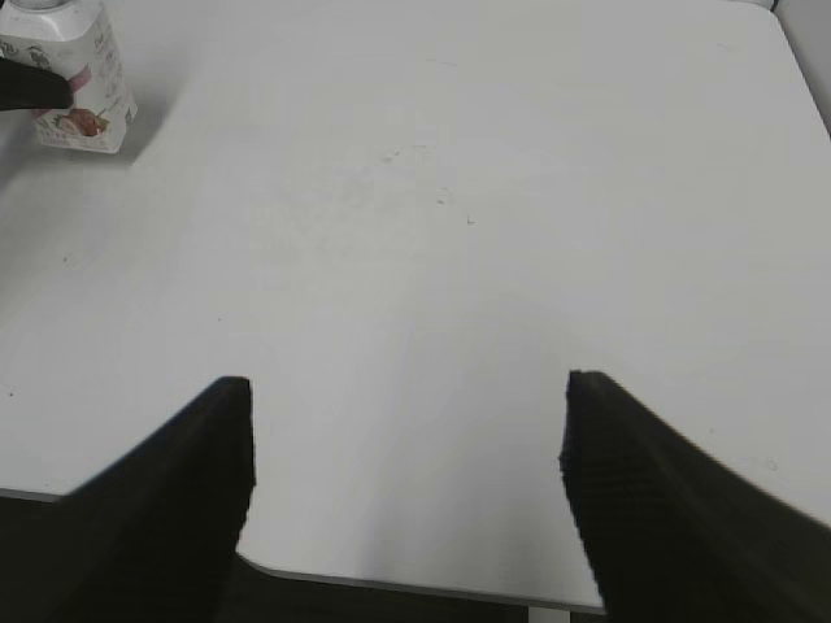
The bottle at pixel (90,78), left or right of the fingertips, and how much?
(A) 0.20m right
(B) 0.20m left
B
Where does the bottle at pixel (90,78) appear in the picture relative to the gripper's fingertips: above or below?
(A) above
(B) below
A
